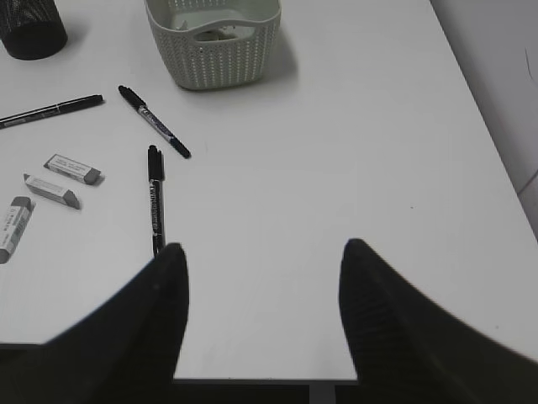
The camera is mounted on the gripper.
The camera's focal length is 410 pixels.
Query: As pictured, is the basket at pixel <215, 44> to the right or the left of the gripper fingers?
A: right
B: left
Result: B
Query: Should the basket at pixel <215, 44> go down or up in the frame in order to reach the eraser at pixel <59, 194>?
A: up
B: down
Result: B
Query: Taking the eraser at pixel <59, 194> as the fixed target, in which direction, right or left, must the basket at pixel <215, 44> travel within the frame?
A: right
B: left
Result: B
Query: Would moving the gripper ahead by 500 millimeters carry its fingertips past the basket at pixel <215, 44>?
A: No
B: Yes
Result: B
